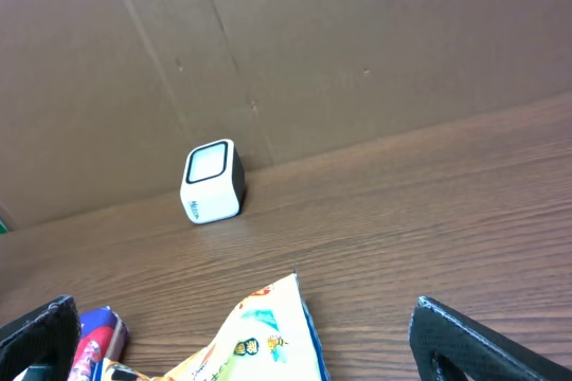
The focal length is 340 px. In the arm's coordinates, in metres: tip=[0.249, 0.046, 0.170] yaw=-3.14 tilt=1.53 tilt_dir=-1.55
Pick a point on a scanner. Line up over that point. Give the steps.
Scanner: pixel (212, 182)
Where the gripper would land: below the image
Gap right in the image ≈ -0.103 m
Gap up in the image ≈ 0.404 m
Image right, in the arm's axes = (cos(yaw), sin(yaw)) = (cos(-3.14), sin(-3.14)) = (-1.000, -0.002)
Image up, in the arm's axes = (-sin(yaw), cos(yaw)) = (0.002, -1.000)
Move = gap right * image right + gap up * image up = -0.103 * (-1.000, -0.002) + 0.404 * (0.002, -1.000) = (0.104, -0.404) m
New position = tip + move = (0.249, 0.046) + (0.104, -0.404) = (0.353, -0.358) m
Distance to move = sqrt(0.104^2 + (-0.404)^2) = 0.417 m
Already lined up (within 0.02 m)? 0.417 >= 0.02, so no
